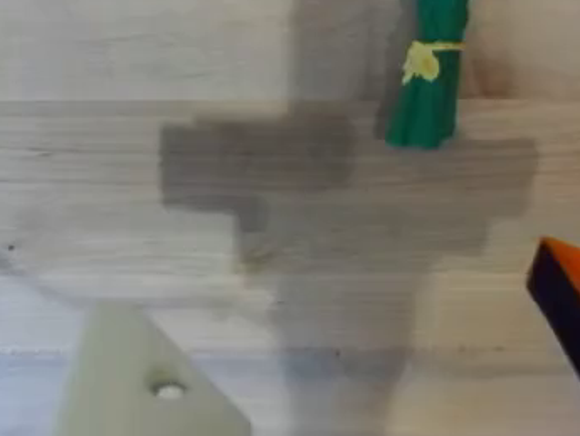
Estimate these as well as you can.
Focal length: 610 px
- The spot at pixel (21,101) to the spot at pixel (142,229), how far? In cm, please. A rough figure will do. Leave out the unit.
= 8
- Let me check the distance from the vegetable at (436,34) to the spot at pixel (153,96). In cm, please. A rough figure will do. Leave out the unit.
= 13
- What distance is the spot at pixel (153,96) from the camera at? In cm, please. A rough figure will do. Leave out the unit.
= 29
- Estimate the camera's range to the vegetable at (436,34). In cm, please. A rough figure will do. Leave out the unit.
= 27
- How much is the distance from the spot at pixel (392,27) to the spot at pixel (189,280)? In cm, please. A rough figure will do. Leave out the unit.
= 16
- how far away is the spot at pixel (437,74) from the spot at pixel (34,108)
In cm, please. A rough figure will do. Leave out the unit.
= 19
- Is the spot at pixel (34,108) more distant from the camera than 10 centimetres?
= yes
